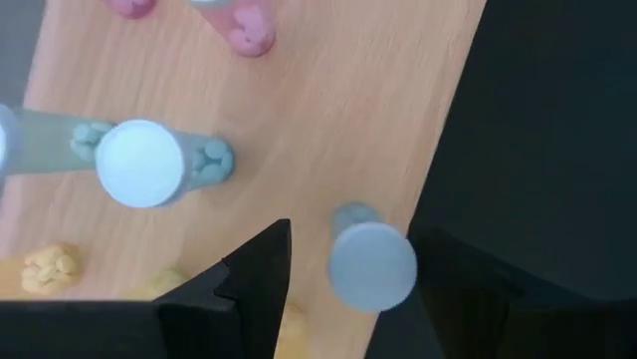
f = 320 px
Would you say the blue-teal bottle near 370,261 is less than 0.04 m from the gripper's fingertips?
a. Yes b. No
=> a
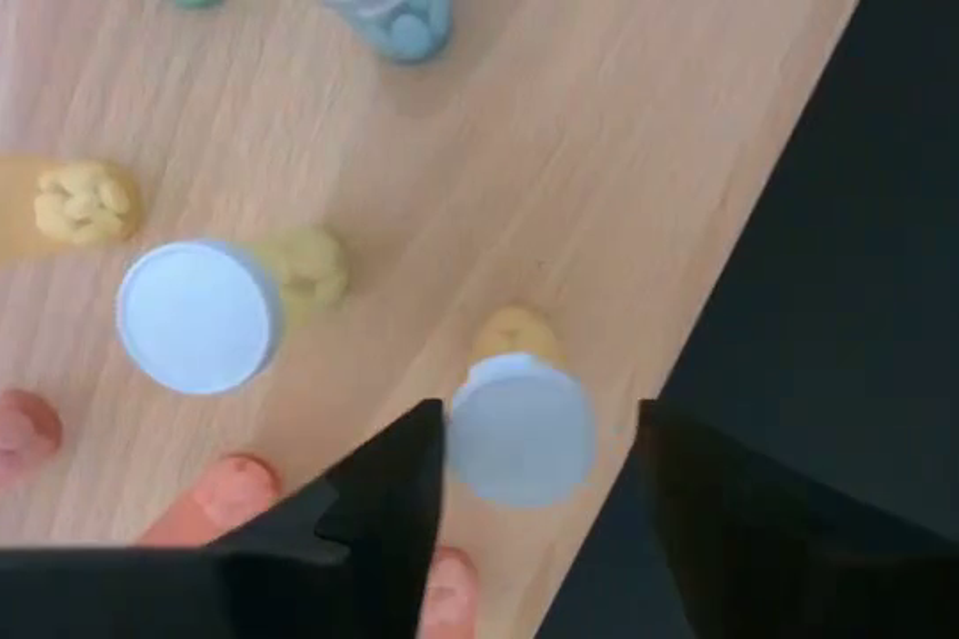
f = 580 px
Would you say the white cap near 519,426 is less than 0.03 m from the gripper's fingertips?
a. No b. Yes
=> b
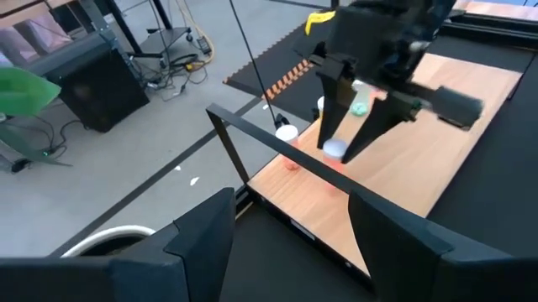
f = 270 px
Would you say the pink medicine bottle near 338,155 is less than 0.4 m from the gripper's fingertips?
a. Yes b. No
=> a
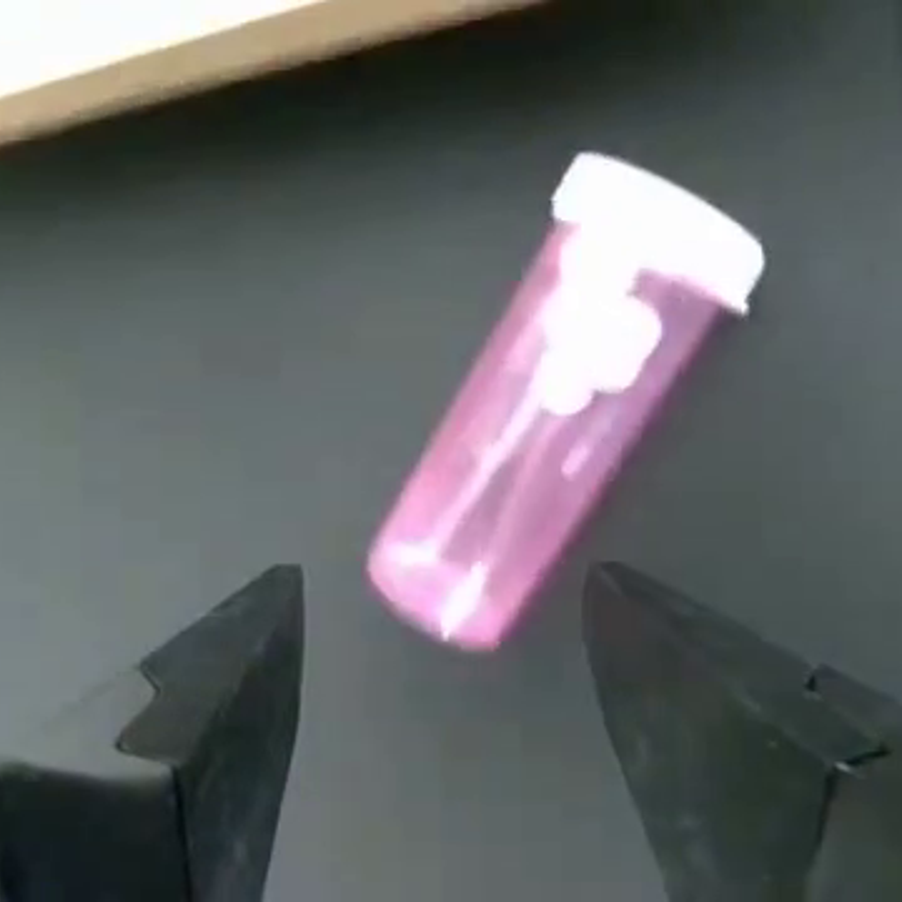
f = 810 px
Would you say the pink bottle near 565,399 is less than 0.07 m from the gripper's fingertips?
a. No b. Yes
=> b
